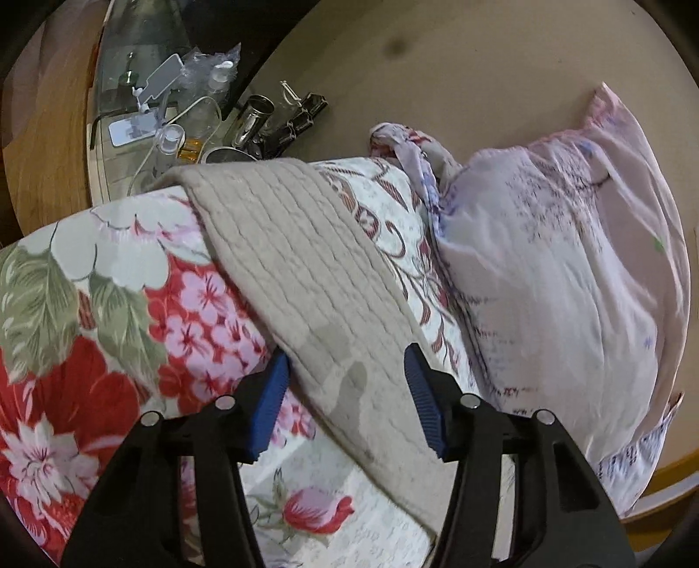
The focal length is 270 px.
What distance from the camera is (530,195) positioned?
197mm

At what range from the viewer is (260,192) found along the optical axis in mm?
133

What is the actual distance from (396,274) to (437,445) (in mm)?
144

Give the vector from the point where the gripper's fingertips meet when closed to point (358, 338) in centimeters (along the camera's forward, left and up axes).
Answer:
(1.7, -0.6, 0.6)

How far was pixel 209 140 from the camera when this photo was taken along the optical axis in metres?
0.380

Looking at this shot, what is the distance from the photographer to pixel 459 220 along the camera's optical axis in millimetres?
235

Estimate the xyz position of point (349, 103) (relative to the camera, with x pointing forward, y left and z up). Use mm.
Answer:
(388, -2, 319)

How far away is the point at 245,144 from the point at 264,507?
48.6 cm

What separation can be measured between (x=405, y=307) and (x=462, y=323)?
114mm

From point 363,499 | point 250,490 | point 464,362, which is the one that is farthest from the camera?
point 464,362

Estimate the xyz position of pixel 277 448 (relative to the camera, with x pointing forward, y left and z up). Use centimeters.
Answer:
(10.3, 3.2, -7.4)

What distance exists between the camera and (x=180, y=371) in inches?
3.39

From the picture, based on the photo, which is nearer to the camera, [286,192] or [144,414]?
[144,414]

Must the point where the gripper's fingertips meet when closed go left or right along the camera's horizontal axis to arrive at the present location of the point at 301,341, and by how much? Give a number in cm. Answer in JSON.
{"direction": "left", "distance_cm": 2.2}

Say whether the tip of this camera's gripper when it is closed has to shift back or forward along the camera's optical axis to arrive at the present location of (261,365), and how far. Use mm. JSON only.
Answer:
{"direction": "back", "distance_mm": 19}

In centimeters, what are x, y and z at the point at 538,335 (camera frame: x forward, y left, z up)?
(20.0, -17.7, -4.6)

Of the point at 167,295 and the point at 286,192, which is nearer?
the point at 167,295

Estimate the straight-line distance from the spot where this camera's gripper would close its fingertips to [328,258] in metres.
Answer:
0.055

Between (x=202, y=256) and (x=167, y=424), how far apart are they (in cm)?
7.3

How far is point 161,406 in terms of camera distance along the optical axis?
0.076m

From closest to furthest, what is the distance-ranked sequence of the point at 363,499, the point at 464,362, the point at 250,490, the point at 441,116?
the point at 250,490 < the point at 363,499 < the point at 464,362 < the point at 441,116

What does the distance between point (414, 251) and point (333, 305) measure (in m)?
0.117

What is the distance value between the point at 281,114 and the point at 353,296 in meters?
0.455

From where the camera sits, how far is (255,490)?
8.7 cm

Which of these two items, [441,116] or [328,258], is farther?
[441,116]

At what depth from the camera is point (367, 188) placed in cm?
20.9

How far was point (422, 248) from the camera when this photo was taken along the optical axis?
0.794 ft
